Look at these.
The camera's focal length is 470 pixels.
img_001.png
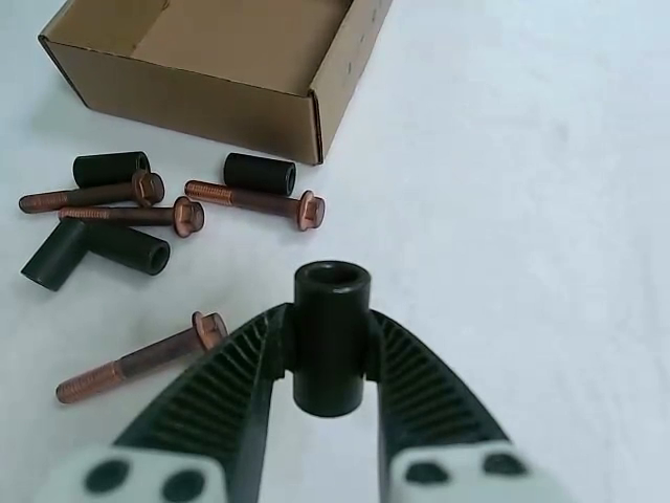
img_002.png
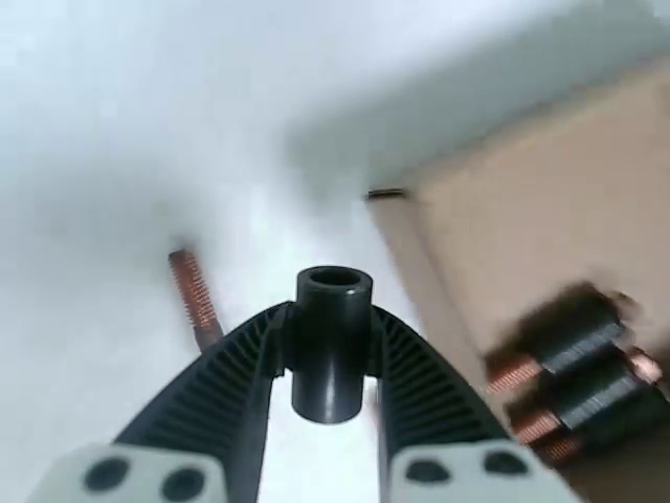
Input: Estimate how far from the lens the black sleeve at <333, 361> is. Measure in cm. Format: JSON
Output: {"answer_cm": 12.5}
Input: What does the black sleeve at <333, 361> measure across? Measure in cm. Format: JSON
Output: {"answer_cm": 2.3}
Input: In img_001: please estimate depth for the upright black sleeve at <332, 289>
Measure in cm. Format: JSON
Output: {"answer_cm": 12.8}
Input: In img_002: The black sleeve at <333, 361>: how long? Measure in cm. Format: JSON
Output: {"answer_cm": 4.4}
